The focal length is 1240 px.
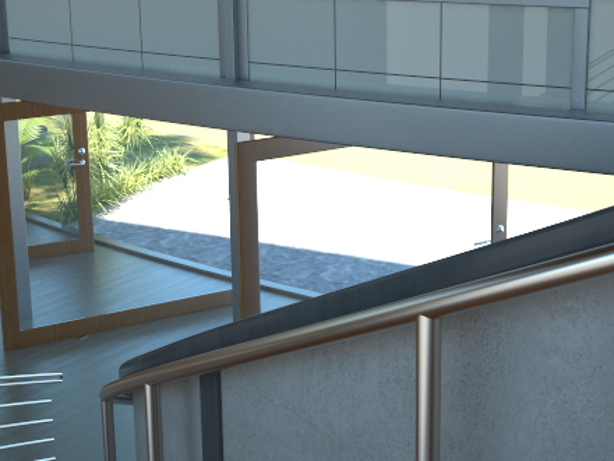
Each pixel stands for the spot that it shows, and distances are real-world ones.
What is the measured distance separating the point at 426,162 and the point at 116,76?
7.43ft

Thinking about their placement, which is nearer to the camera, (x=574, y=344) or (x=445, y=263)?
(x=574, y=344)

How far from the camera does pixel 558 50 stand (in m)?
7.07

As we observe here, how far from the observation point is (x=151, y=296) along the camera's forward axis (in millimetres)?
10396

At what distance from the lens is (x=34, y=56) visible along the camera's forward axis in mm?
9656

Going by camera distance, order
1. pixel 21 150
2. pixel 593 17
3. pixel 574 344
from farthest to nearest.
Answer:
pixel 21 150 > pixel 593 17 > pixel 574 344

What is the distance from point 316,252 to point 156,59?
1828 millimetres

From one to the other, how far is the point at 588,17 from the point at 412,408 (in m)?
5.21

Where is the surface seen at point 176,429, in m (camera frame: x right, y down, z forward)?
(-0.33, 0.50, 3.13)

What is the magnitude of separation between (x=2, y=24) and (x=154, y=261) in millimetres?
2291

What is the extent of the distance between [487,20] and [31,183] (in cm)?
409

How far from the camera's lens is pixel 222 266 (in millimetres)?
10682

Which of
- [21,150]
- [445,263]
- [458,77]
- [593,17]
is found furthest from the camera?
[21,150]

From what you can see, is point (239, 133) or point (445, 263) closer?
point (445, 263)

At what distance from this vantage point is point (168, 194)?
10.3 metres

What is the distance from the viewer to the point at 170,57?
8.71 meters

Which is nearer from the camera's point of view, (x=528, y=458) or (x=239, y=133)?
(x=528, y=458)

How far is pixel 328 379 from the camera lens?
91.4 inches

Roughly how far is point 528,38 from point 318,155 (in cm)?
170

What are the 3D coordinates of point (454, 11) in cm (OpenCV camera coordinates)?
(88, -130, 735)

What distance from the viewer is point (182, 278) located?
10.5 metres

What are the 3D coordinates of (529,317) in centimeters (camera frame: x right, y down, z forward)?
(33, 13, 186)

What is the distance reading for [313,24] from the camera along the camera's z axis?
7.93m
